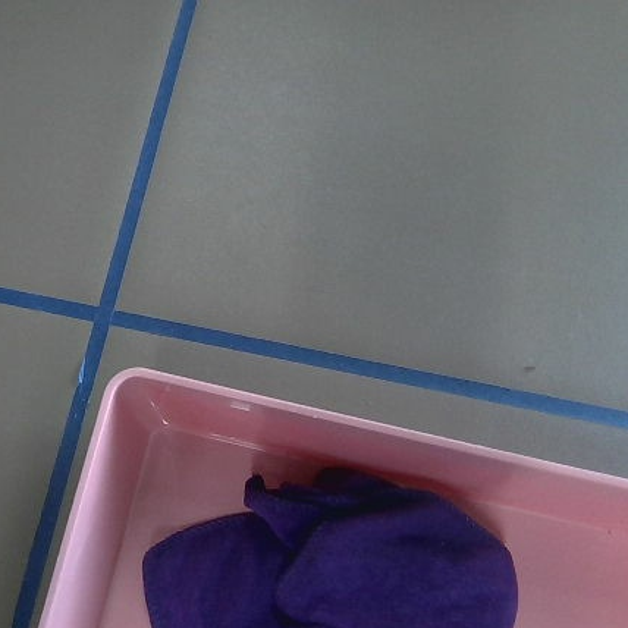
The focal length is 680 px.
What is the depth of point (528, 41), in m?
0.467
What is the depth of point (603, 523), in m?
0.372
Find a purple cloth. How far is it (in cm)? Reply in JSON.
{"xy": [357, 590], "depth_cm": 34.9}
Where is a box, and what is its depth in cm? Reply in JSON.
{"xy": [597, 542], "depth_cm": 37.9}
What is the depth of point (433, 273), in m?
0.425
